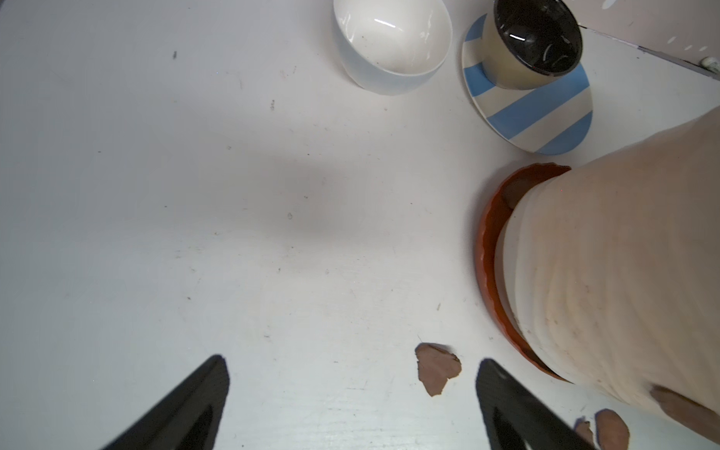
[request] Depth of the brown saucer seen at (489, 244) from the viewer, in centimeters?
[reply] Looks like 27.5 cm.
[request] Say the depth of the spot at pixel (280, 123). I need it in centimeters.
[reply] Depth: 25.9 cm.
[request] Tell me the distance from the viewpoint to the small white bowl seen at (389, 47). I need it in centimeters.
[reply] About 28.9 cm from the camera.
